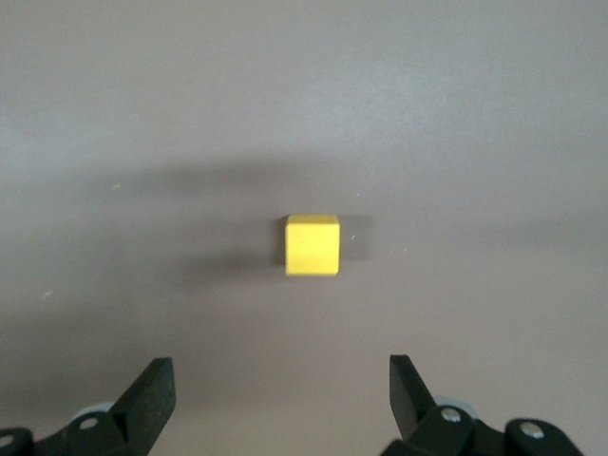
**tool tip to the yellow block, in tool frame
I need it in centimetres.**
Your fingertips get to the yellow block if you move the hand 1.7 cm right, 3.5 cm up and 18.4 cm forward.

